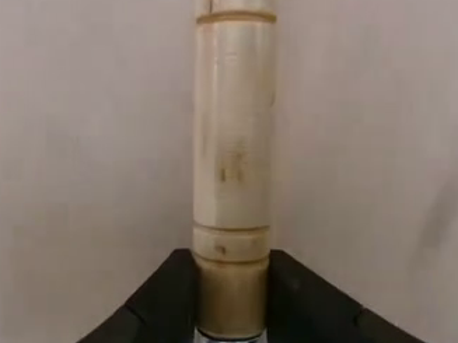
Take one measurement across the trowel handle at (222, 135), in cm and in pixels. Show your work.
True size ~ 1.6 cm
Edges: (195, 135), (269, 136)
Size in pixels = sqrt((269 - 195)**2 + (136 - 135)**2) = 74 px
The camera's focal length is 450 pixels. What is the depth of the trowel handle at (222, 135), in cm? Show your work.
Distance = focal length * true size / size in pixels = 450 * 1.6 / 74 = 9.7 cm
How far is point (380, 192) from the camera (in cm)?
12.9
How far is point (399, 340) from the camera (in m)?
0.063
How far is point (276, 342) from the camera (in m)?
0.087
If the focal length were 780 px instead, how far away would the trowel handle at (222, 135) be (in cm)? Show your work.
Distance = focal length * true size / size in pixels = 780 * 1.6 / 74 = 16.9 cm
